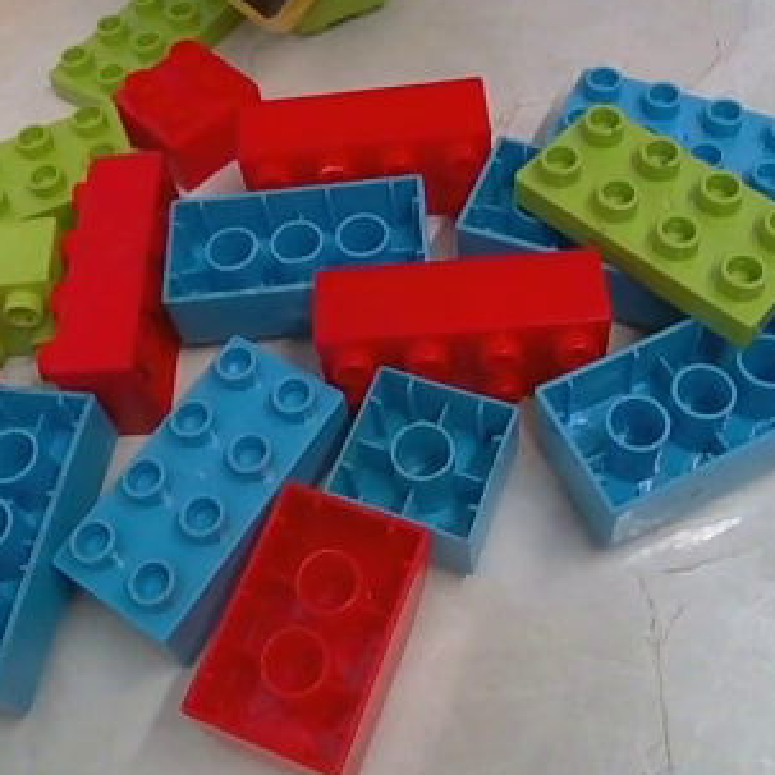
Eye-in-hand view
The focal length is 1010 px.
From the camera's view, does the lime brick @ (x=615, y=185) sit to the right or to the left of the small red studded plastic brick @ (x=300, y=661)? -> right
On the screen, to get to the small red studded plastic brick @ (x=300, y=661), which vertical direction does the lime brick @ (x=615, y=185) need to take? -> down
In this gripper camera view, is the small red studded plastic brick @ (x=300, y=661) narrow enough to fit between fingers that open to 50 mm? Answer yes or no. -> Yes.
